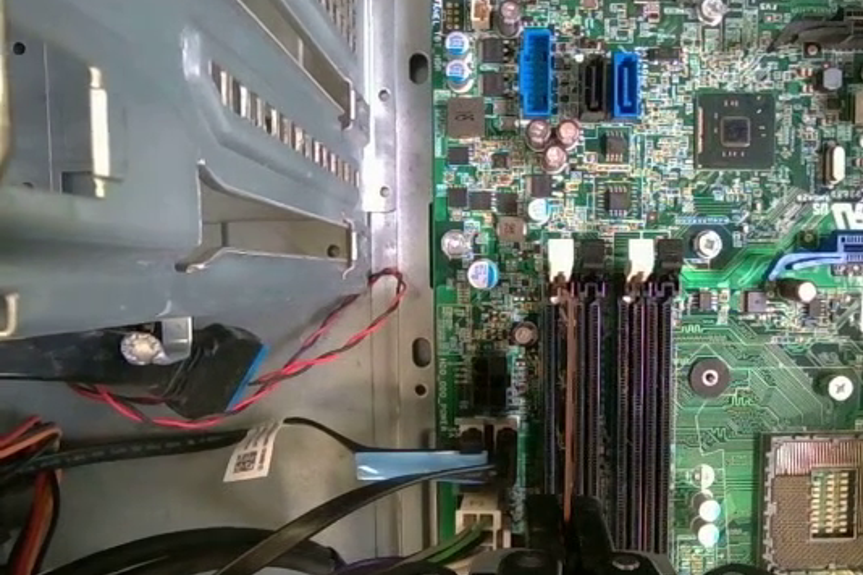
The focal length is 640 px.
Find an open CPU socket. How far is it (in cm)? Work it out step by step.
Pixel: (834, 501)
Edges: (833, 435), (833, 569)
Span in the image = 569 - 435 = 134 px
True span: about 4.1 cm
Distance = focal length * true span / span in the image = 640 * 4.1 / 134 = 19.6 cm
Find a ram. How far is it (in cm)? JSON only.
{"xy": [568, 394], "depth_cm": 17.5}
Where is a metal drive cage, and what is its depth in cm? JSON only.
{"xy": [162, 118], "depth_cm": 6.9}
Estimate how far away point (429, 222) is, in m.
0.190
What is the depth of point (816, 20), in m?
0.181
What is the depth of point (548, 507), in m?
0.160
